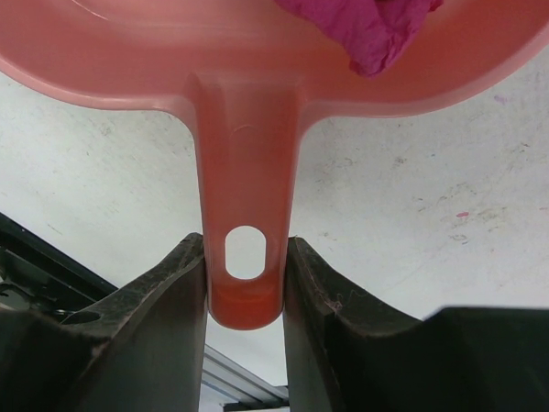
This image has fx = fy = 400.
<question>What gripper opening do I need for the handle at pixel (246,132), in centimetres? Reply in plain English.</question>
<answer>A gripper closing on the handle at pixel (246,132) needs an opening of about 2.5 centimetres.</answer>
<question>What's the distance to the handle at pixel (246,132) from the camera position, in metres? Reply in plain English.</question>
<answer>From where the picture was taken, the handle at pixel (246,132) is about 0.104 metres away.</answer>
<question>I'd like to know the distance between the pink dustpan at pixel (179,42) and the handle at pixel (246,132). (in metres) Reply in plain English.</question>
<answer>Going straight from the pink dustpan at pixel (179,42) to the handle at pixel (246,132) covers 0.034 metres.</answer>
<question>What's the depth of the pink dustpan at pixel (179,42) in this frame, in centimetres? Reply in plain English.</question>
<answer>Measured from the camera, the pink dustpan at pixel (179,42) is 11.2 centimetres away.</answer>
